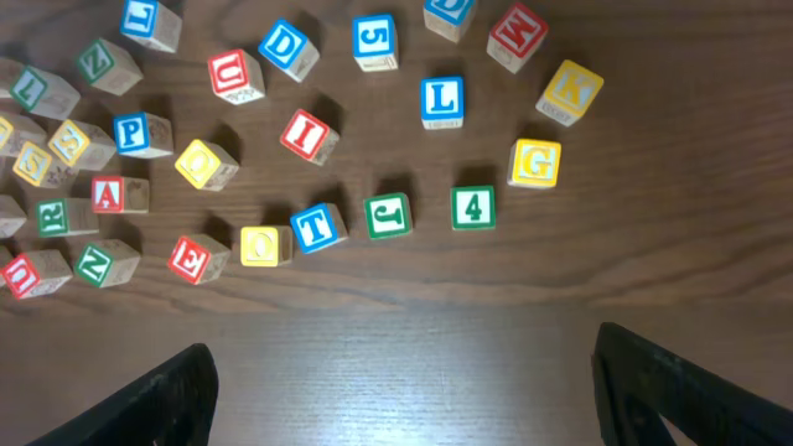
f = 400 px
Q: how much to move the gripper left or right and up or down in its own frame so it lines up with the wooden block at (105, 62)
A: Left 23.7 centimeters, then up 5.4 centimeters
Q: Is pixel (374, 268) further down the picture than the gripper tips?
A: No
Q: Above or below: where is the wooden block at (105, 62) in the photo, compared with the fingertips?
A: Above
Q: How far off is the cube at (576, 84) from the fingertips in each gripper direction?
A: Right 12.5 centimeters, then up 4.2 centimeters, then forward 21.8 centimeters
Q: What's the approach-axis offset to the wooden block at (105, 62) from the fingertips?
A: ~27.8 centimeters
